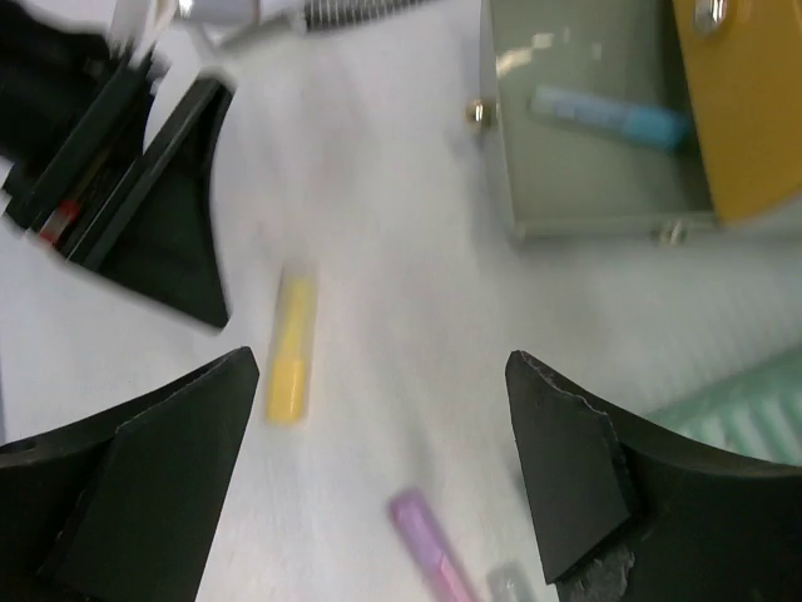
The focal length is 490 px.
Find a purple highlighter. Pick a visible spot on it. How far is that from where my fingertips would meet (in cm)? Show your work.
Where the fingertips would meet: at (380, 363), depth ≈ 14.9 cm
Purple highlighter: at (414, 519), depth ≈ 32.4 cm
Forward = object depth − fingertip depth = 32.4 − 14.9 = 17.5 cm
Right of the fingertips ≈ 1.5 cm
Down from the fingertips ≈ 12.3 cm
Straight-line distance = √(forward² + right² + down²) = √(17.5² + 1.5² + 12.3²) = 21.4 cm
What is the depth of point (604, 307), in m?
0.366
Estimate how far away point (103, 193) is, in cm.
20.1
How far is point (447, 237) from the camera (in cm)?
38.0
